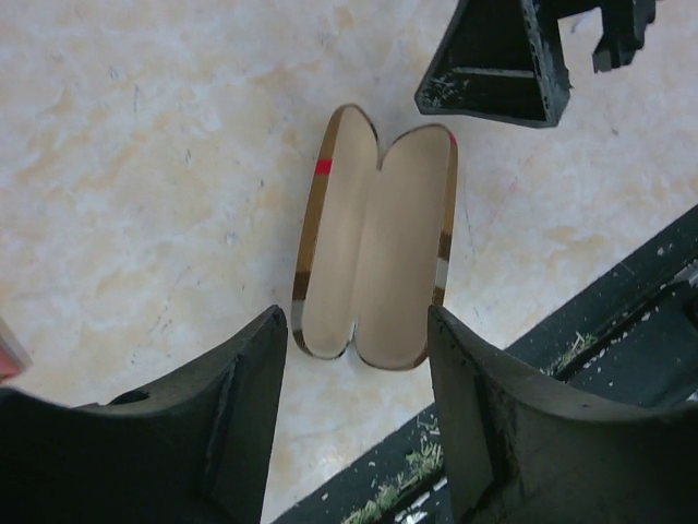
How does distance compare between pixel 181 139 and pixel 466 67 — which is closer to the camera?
pixel 466 67

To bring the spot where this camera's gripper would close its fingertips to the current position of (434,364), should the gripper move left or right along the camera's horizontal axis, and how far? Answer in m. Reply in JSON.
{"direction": "right", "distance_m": 0.024}

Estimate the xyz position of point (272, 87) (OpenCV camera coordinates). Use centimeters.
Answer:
(-6.1, -12.8, 31.1)

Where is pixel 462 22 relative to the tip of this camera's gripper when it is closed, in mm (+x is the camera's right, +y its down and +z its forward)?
(45, -121, 29)

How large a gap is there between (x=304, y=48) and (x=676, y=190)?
0.320m

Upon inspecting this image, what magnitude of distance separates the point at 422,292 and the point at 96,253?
0.207 metres

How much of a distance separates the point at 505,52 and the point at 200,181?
0.205m

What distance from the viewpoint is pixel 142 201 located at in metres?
0.281

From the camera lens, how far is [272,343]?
0.402 ft

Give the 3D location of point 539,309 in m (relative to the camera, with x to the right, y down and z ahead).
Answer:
(0.133, 0.034, 0.306)

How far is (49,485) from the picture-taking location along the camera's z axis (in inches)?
1.61

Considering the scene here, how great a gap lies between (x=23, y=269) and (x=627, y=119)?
46.0cm

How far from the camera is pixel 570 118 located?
344 mm

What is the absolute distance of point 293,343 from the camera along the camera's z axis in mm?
277

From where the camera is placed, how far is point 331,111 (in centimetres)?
31.4

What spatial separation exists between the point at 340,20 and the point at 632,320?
320 millimetres

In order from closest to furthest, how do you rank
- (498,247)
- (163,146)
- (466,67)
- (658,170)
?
(466,67), (163,146), (498,247), (658,170)

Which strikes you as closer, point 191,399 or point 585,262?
point 191,399

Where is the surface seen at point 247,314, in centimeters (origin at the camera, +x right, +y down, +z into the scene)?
(-7.0, 3.4, 27.6)

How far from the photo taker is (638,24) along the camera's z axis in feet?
0.519

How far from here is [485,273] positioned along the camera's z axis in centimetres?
30.6

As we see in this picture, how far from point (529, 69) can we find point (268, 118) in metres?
0.189

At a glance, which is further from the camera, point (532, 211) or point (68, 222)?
point (532, 211)

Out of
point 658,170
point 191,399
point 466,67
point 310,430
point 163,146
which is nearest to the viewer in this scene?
point 191,399

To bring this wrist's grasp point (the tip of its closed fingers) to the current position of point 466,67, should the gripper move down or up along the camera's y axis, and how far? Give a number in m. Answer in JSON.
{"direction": "up", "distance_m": 0.108}

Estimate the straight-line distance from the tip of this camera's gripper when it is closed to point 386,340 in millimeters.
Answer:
114

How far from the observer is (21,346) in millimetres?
253
